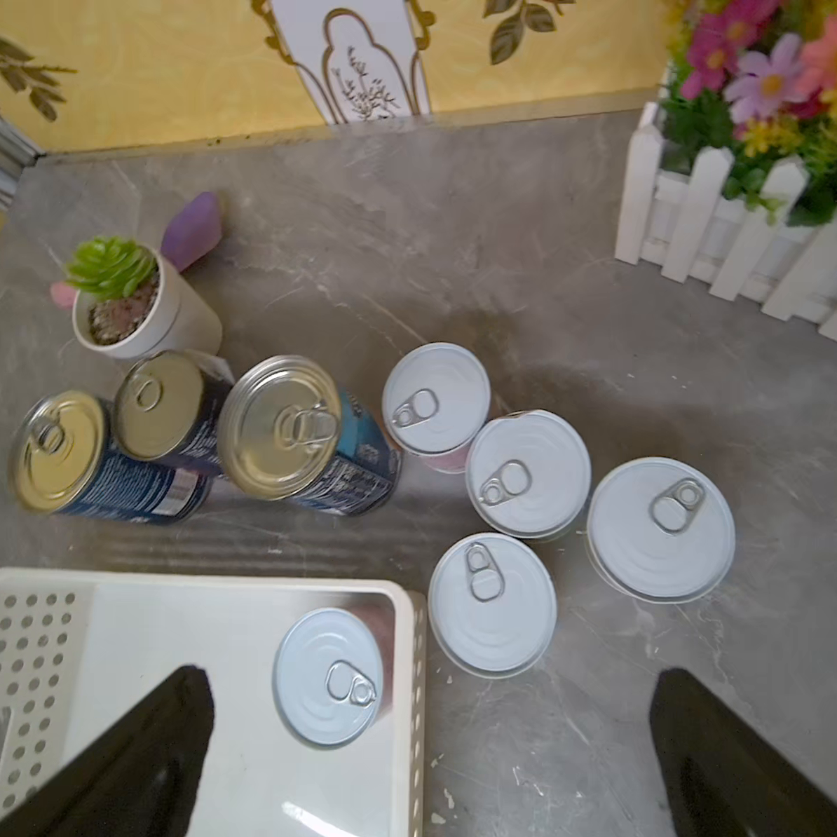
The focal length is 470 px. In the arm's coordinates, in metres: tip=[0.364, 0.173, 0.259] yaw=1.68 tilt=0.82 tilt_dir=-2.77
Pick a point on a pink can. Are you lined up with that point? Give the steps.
Pink can: at (438, 390)
Spot straight below the gripper: (513, 626)
Gap right in the picture: about -0.043 m
Gap up in the picture: about 0.141 m
Picture right, in the arm's axes = (cos(yaw), sin(yaw)) = (cos(1.68), sin(1.68)) = (-0.109, 0.994)
Picture up, in the arm's axes = (-sin(yaw), cos(yaw)) = (-0.994, -0.109)
Move = gap right * picture right + gap up * picture up = -0.043 * (-0.109, 0.994) + 0.141 * (-0.994, -0.109) = (-0.135, -0.058) m
Goal = tip + move = (0.364, 0.173) + (-0.135, -0.058) = (0.229, 0.115) m
Distance to move = sqrt((-0.135)^2 + (-0.058)^2) = 0.147 m
Lined up (within 0.02 m)? 0.147 >= 0.02, so no
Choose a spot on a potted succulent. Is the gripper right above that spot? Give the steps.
Potted succulent: at (139, 310)
Spot straight below the gripper: (513, 626)
Gap right in the picture: about -0.292 m
Gap up in the picture: about 0.222 m
Picture right, in the arm's axes = (cos(yaw), sin(yaw)) = (cos(1.68), sin(1.68)) = (-0.109, 0.994)
Picture up, in the arm's axes = (-sin(yaw), cos(yaw)) = (-0.994, -0.109)
Move = gap right * picture right + gap up * picture up = -0.292 * (-0.109, 0.994) + 0.222 * (-0.994, -0.109) = (-0.189, -0.314) m
Goal = tip + move = (0.364, 0.173) + (-0.189, -0.314) = (0.175, -0.141) m
Distance to move = sqrt((-0.189)^2 + (-0.314)^2) = 0.366 m
Lined up (within 0.02 m)? 0.366 >= 0.02, so no
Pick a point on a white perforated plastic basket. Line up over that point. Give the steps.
White perforated plastic basket: at (78, 641)
Spot straight below the gripper: (513, 626)
Gap right in the picture: about -0.378 m
Gap up in the picture: about -0.022 m
Picture right, in the arm's axes = (cos(yaw), sin(yaw)) = (cos(1.68), sin(1.68)) = (-0.109, 0.994)
Picture up, in the arm's axes = (-sin(yaw), cos(yaw)) = (-0.994, -0.109)
Move = gap right * picture right + gap up * picture up = -0.378 * (-0.109, 0.994) + (-0.022) * (-0.994, -0.109) = (0.063, -0.373) m
Goal = tip + move = (0.364, 0.173) + (0.063, -0.373) = (0.427, -0.200) m
Distance to move = sqrt(0.063^2 + (-0.373)^2) = 0.378 m
Lined up to begin with (within 0.02 m)? 0.378 >= 0.02, so no
